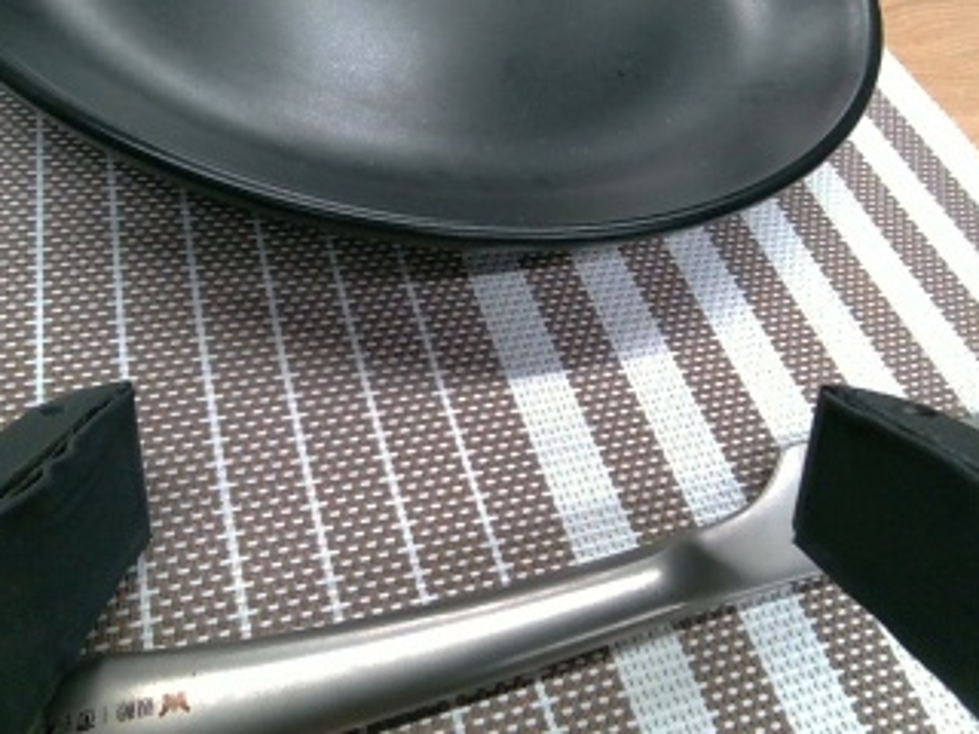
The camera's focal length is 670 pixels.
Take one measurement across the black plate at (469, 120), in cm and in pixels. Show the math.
Actual size ≈ 13.7 cm
Edges: (71, 122), (852, 122)
Size in the image = 852 - 71 = 781 px
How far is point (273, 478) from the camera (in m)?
0.103
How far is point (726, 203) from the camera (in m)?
0.109
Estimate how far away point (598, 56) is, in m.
0.156
